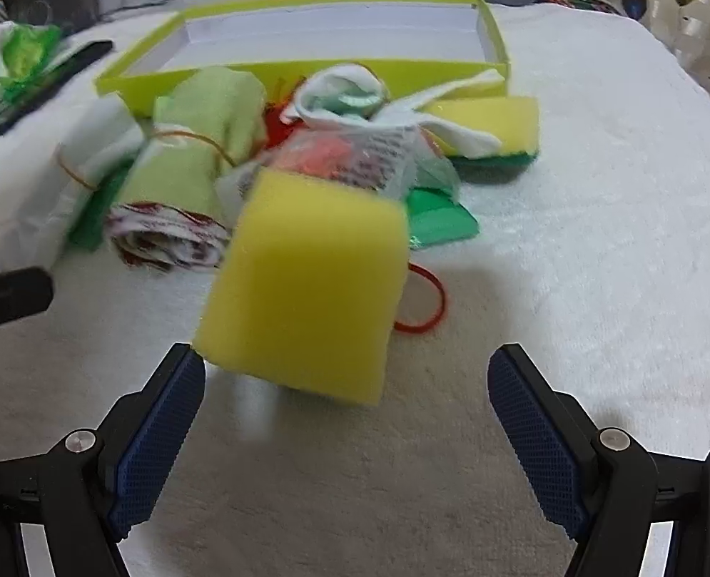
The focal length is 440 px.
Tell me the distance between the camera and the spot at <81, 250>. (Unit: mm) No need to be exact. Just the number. 195
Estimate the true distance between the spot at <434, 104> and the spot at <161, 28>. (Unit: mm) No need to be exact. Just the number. 298
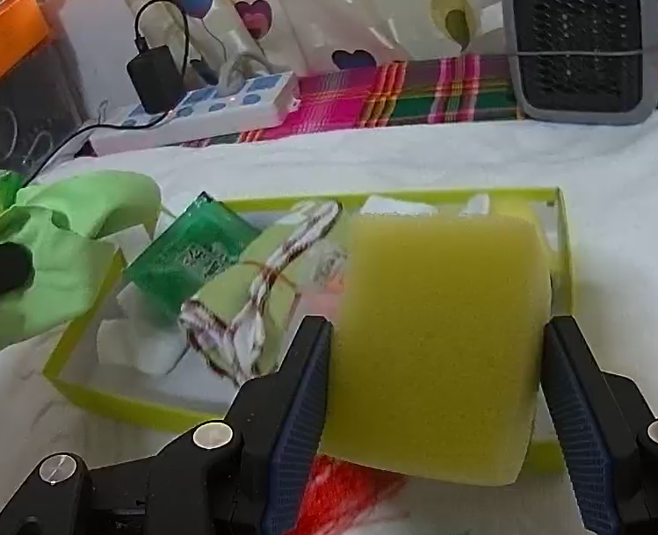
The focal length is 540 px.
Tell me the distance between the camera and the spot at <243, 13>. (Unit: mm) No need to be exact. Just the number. 563
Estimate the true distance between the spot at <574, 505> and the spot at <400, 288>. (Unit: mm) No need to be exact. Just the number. 148
